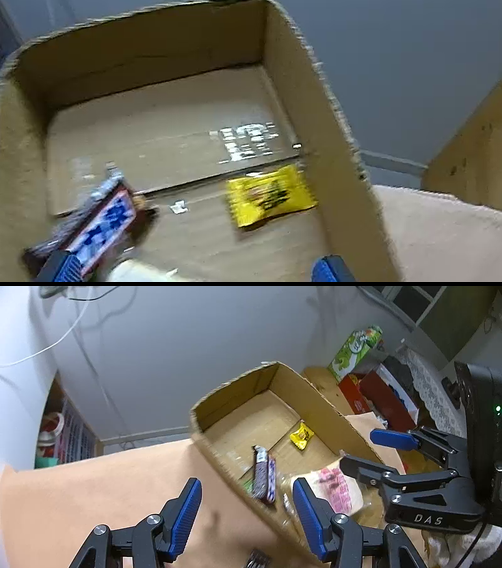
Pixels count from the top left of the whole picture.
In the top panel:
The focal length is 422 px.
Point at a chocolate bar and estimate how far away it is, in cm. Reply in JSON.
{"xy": [98, 230], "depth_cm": 20.8}
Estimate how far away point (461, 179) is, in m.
0.692
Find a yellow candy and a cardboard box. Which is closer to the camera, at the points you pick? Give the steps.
Yellow candy: at (270, 196), depth ≈ 22.6 cm
Cardboard box: at (354, 186), depth ≈ 18.2 cm
Depths: 18.2 < 22.6
Answer: cardboard box
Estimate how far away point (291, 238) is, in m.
0.224
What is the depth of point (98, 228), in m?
0.208
